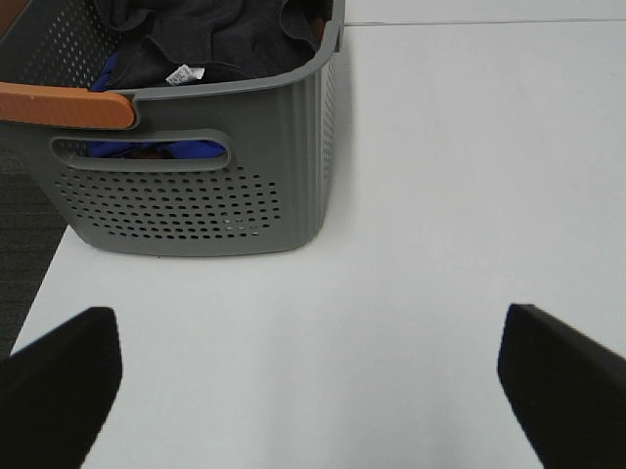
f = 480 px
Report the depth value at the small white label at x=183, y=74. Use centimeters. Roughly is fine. About 47 centimeters.
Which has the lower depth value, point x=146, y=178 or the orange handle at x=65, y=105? The nearer one is the orange handle at x=65, y=105.
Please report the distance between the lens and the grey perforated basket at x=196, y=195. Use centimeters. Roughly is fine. The depth is 36 centimeters.
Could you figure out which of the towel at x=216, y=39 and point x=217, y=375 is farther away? The farther one is the towel at x=216, y=39.
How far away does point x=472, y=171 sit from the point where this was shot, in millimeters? The camera is 493 millimeters from point x=472, y=171.
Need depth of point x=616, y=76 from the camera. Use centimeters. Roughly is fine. Maybe 59 centimeters.
